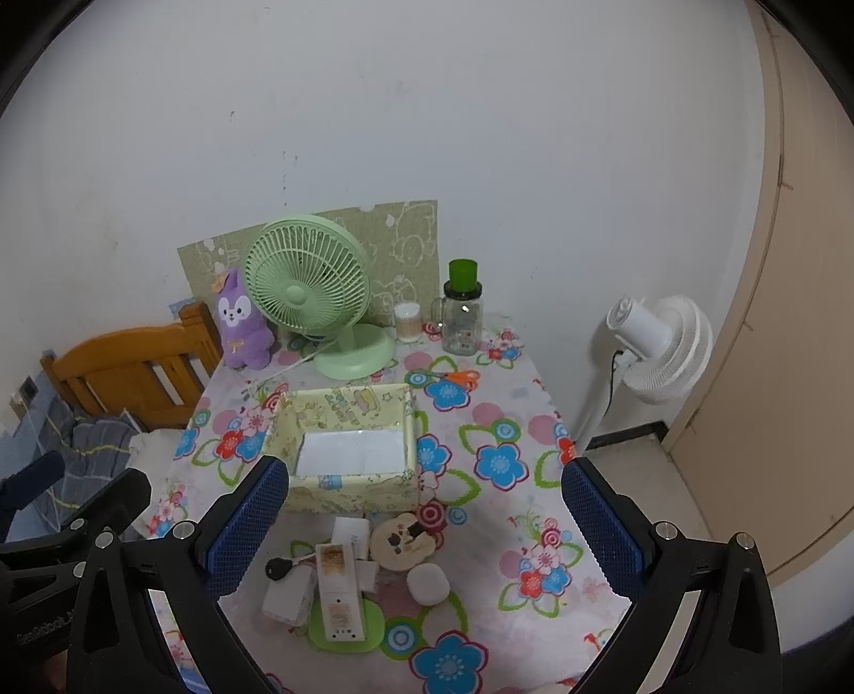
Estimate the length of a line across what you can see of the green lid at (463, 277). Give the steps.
Physical span ≈ 6.3 cm
Endpoints: (463, 259), (463, 293)
Span in the image = 293 - 259 = 34 px
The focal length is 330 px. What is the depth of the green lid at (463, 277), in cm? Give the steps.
Depth = focal length * physical span / span in the image = 330 * 6.3 / 34 = 61.1 cm
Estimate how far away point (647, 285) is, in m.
0.765
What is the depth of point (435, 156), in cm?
54.1
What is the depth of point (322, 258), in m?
0.428
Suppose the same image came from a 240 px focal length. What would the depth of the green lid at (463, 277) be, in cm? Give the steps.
Depth = focal length * physical span / span in the image = 240 * 6.3 / 34 = 44.5 cm
